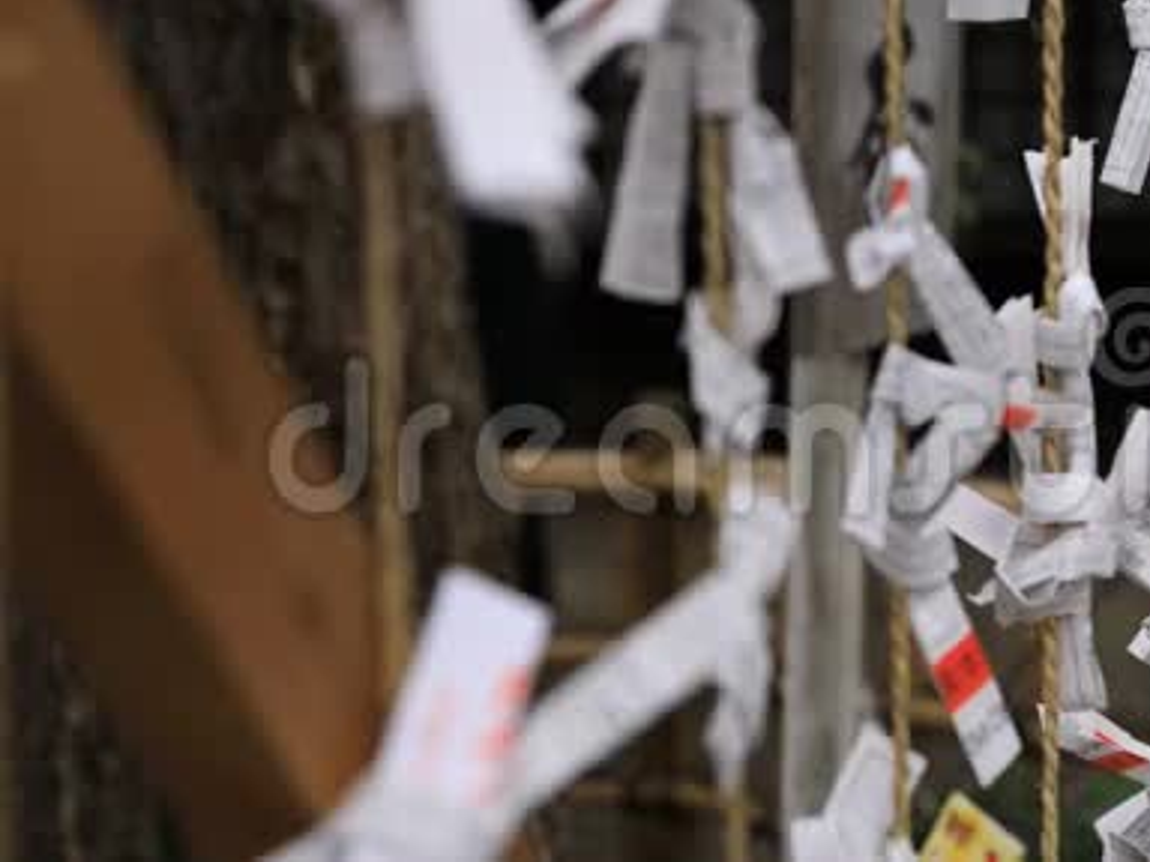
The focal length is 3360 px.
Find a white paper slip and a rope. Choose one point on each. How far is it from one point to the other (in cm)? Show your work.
White paper slip: pixel (660, 659), depth ≈ 93.7 cm
Rope: pixel (387, 393), depth ≈ 93.6 cm
Difference in the image plane ≈ 10.6 cm
Depth difference = 93.7 - 93.6 = 0.1 cm
Total distance = √(difference in the image plane² + depth difference²) = √(10.6² + 0.1²) = 10.6 cm
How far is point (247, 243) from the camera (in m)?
0.958
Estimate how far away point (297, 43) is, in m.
0.975
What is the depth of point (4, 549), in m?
0.880
